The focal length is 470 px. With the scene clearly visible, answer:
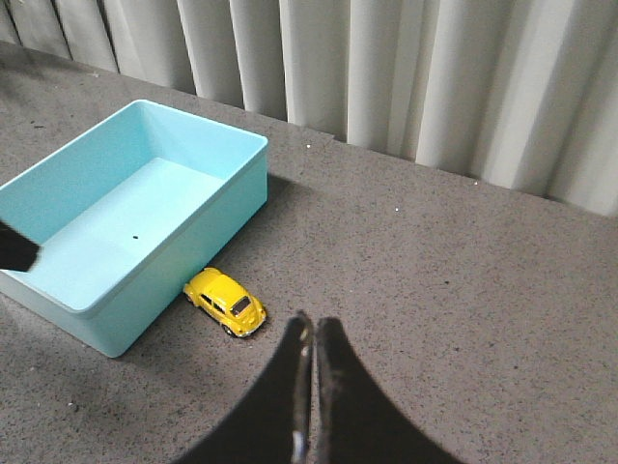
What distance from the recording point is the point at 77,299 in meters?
0.571

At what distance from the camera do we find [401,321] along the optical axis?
535 mm

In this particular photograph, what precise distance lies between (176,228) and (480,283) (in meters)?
0.359

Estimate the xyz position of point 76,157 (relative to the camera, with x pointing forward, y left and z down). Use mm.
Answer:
(648, 321, -88)

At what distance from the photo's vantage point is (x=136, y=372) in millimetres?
501

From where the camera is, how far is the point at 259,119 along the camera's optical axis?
853mm

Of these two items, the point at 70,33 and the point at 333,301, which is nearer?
the point at 333,301

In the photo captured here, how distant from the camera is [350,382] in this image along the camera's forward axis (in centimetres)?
8.3

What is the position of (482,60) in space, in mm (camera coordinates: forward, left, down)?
(617, -220, -209)

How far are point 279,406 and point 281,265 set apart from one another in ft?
1.732

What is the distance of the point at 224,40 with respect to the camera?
2.655 ft

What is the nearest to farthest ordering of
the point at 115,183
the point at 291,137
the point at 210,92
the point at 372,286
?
the point at 372,286 → the point at 115,183 → the point at 291,137 → the point at 210,92

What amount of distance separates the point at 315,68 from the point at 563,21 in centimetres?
34.5

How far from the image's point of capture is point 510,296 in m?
0.553

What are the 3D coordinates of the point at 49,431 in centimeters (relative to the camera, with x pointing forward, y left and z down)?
(46.0, 25.4, 20.2)

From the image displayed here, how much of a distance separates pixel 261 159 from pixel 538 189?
1.333 feet

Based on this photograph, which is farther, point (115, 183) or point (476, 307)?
point (115, 183)

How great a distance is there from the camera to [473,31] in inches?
23.20

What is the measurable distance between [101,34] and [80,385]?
747 millimetres

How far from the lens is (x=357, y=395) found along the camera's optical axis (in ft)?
0.258

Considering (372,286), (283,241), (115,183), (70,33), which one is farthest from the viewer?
(70,33)

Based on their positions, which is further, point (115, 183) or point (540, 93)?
point (115, 183)

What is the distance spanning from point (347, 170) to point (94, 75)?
2.049 ft
